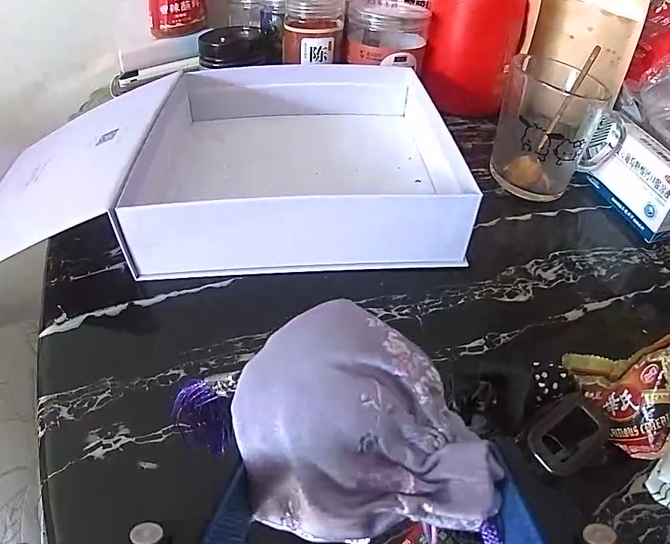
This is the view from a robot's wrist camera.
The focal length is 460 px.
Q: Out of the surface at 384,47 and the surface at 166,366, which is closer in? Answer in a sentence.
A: I'd say the surface at 166,366.
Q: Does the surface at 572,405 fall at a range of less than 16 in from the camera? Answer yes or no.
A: Yes.
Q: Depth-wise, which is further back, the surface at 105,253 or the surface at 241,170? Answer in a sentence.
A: The surface at 241,170 sits farther back.
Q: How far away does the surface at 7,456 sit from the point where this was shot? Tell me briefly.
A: Somewhere near 18.1 in.
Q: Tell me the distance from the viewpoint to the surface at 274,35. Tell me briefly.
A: 17.6 in, roughly.
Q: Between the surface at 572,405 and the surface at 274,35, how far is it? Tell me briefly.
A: Close to 17.6 in.
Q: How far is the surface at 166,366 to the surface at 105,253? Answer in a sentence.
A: That's roughly 4.7 in.
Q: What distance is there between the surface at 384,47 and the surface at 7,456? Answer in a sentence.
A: My estimate is 26.1 in.
